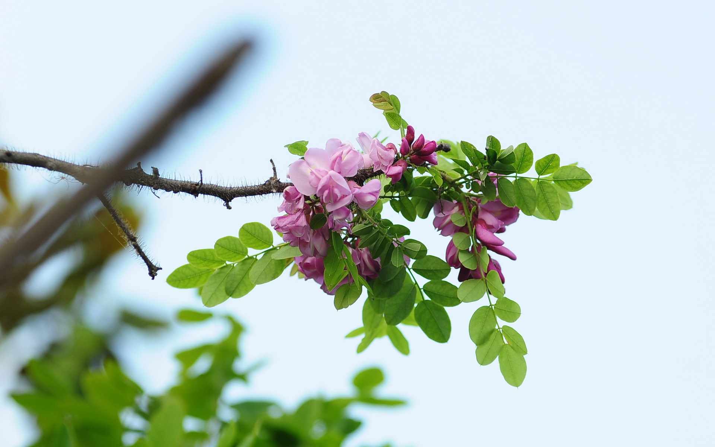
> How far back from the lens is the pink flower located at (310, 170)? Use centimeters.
about 44.4 centimeters
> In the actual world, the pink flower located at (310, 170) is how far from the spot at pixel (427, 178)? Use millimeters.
about 90 millimeters
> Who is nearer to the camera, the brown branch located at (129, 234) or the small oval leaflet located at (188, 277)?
the brown branch
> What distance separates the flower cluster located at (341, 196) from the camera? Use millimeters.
about 445 millimeters
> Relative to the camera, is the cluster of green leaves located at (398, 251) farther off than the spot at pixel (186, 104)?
yes
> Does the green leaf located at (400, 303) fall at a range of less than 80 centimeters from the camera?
yes
